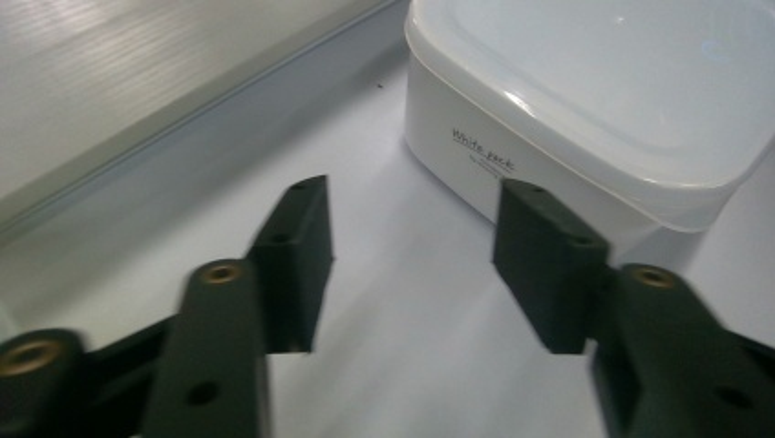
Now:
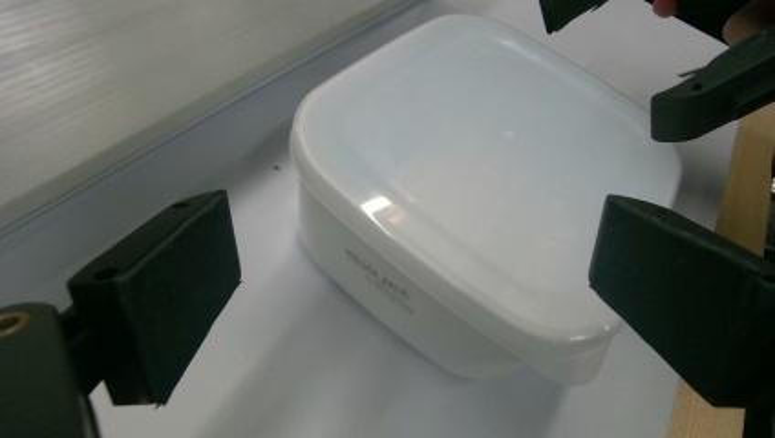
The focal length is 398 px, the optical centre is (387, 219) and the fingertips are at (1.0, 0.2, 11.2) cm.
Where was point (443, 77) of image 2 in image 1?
out of view
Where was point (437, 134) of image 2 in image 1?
[547, 18]
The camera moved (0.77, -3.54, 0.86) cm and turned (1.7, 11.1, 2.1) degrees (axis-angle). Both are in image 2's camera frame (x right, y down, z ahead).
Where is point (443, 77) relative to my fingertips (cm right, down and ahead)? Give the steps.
In image 1: out of view, so can't triangulate
Estimated depth ≈ 14.5 cm
Right of the camera = (x - centre x) · depth / focal length = (443 - 387) · 14.5 / 398 = 2.0 cm
Down from the camera = (y - centre y) · depth / focal length = (77 - 219) · 14.5 / 398 = -5.2 cm
From the fingertips = (right, down, depth) - fingertips = (2.0, -5.2, 14.5) - (1.0, 0.2, 11.2) = (1.0, -5.4, 3.3) cm
Is that point where the fingertips would close? no
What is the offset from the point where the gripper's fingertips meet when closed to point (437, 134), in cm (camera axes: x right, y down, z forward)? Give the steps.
In image 1: (547, 18)
Lens distortion: small
Without the rotation = (547, 18) rotated by (-1.7, -11.1, -2.1) degrees = (455, 39)
Disparity in y = 39 - 134 = -95 px
Pixels from centre = 39 - 219 = -180 px
Depth = (focal length · move down - pixels from centre · move ahead) / disparity = (398 · (-3.54) - (-180) · 0.86) / (-95) = (-1408.92 - (-154.8)) / (-95) = -1254.12 / (-95) = 13.2 cm
Right of the camera = (x - centre x) · depth / focal length = (437 - 387) · 13.2 / 398 = 1.7 cm
Down from the camera = (y - centre y) · depth / focal length = (134 - 219) · 13.2 / 398 = -2.8 cm
From the fingertips = (right, down, depth) - fingertips = (1.7, -2.8, 13.2) - (1.0, 0.2, 11.2) = (0.7, -3.0, 2.0) cm
Is that point where the fingertips would close? no
